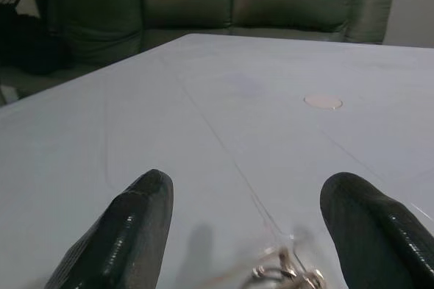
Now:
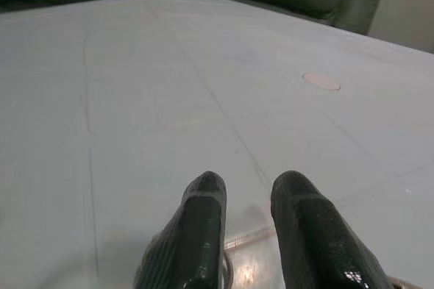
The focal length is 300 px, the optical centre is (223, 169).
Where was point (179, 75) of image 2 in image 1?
[186, 119]
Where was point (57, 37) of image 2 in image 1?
[83, 103]
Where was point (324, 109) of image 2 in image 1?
[324, 130]
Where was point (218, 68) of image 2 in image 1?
[222, 107]
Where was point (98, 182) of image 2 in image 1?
hidden
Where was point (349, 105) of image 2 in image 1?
[350, 121]
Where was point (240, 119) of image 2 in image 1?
[241, 153]
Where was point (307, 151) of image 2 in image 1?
[304, 175]
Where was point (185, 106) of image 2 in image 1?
[190, 149]
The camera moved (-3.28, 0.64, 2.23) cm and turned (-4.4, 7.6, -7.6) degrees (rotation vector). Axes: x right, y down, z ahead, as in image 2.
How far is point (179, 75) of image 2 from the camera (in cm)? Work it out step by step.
Same point in image 1: (186, 119)
Lens distortion: small
Without the rotation = (186, 119) rotated by (4.4, -7.6, 7.6) degrees = (153, 86)
Parallax in x = 153 - 179 = -26 px
Pixels from centre = 153 - 223 = -70 px
Depth = (focal length * move right - pixels from centre * move ahead) / parallax = (300 * (-3.28) - (-70) * 2.23) / (-26) = (-984 - (-156.1)) / (-26) = -827.9 / (-26) = 31.8 cm
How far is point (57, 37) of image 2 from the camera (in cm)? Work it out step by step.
Same point in image 1: (83, 103)
Lens distortion: small
Without the rotation = (83, 103) rotated by (4.4, -7.6, 7.6) degrees = (40, 50)
Parallax in x = 40 - 57 = -17 px
Pixels from centre = 40 - 223 = -183 px
Depth = (focal length * move right - pixels from centre * move ahead) / parallax = (300 * (-3.28) - (-183) * 2.23) / (-17) = (-984 - (-408.09)) / (-17) = -575.91 / (-17) = 33.9 cm
